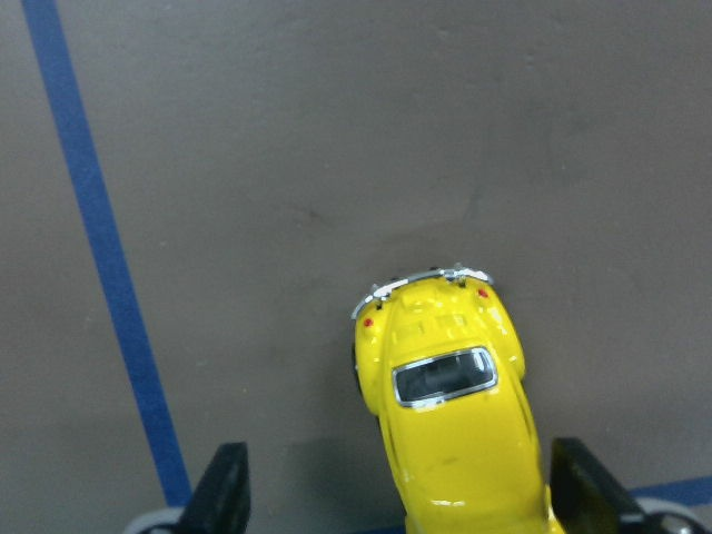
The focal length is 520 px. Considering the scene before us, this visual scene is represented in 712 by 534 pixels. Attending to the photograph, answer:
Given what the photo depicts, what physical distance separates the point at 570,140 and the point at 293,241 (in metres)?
0.087

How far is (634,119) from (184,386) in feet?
0.529

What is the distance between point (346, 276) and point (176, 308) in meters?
0.056

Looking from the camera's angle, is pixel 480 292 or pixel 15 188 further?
pixel 15 188

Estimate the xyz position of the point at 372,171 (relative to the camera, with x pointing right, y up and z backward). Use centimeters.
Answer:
(0.4, 2.9, -15.5)

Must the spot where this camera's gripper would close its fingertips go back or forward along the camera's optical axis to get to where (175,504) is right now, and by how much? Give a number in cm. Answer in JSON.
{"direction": "forward", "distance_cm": 2.0}

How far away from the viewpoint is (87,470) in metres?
0.179

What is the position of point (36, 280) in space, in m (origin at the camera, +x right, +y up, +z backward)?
(-0.104, -0.004, -0.167)

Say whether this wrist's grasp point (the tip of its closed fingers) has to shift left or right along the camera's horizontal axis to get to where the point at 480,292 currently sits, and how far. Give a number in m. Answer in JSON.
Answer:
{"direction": "right", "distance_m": 0.021}

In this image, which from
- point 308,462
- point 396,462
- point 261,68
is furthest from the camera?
point 308,462

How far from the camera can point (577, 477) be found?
0.420 feet

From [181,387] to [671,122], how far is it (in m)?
0.171

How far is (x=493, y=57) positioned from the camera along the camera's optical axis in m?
0.147

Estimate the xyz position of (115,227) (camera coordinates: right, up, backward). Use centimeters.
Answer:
(-7.6, 1.2, -16.2)

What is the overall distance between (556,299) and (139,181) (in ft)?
0.438

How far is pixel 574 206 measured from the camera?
154mm

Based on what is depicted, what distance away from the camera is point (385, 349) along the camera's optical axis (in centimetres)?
13.4

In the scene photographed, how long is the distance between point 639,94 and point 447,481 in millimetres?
119

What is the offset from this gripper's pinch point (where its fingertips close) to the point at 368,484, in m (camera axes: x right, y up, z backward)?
(-0.008, -0.016, -0.015)

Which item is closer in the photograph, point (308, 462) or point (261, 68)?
point (261, 68)

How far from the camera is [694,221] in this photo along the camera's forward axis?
15.3 cm

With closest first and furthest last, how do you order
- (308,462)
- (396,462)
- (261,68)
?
1. (396,462)
2. (261,68)
3. (308,462)

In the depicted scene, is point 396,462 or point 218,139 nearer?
point 396,462

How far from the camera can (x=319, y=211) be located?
15.8cm

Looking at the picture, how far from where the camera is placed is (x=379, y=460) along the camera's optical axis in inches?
6.80

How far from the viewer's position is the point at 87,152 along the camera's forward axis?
0.158 metres

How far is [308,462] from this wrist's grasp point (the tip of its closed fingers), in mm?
33
